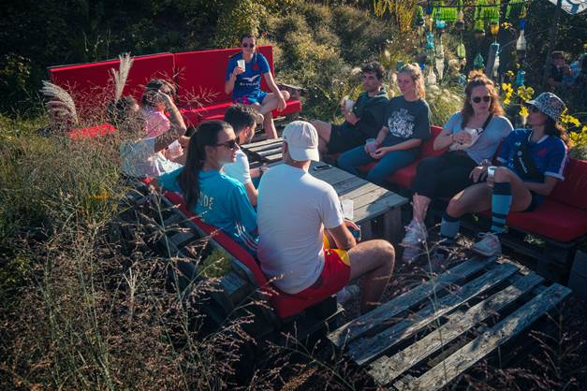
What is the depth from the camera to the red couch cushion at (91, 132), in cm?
389.1
